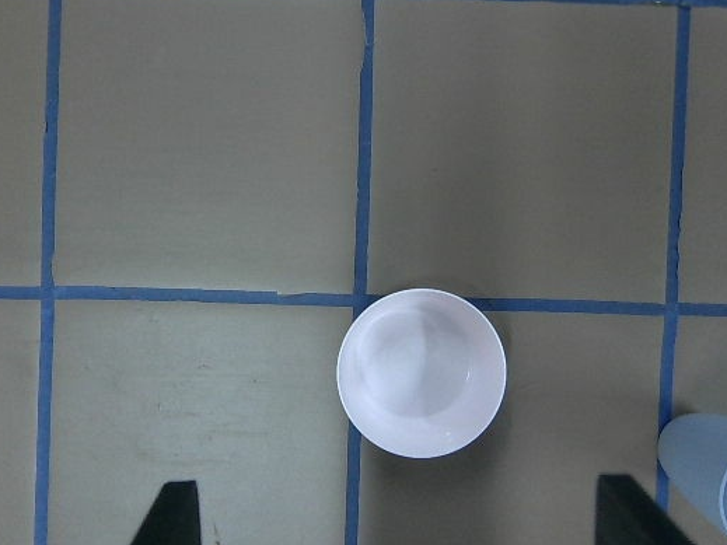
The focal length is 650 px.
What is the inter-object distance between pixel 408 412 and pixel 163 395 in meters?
0.189

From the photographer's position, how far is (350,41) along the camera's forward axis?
49.3 centimetres

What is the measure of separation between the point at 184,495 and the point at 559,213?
0.422 meters

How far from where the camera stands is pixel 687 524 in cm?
51.7

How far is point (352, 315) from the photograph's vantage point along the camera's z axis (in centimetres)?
50.1

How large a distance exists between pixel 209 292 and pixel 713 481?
36.6 centimetres

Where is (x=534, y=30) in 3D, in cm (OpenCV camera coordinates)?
(13.1, -18.6, 49.8)

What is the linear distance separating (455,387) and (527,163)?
0.180 meters

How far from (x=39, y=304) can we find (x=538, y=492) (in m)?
0.411

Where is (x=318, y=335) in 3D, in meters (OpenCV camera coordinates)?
(-0.035, 0.049, 0.501)

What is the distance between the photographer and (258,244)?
49.7cm

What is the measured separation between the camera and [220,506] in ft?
1.647

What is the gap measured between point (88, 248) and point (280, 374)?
176 millimetres

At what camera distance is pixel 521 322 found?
19.91 inches

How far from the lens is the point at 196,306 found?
0.496 m

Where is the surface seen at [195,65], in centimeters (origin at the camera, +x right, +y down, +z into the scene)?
(-12.8, -15.8, 48.9)

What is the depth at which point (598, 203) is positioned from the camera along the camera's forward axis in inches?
19.88

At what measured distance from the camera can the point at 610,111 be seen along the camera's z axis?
503mm
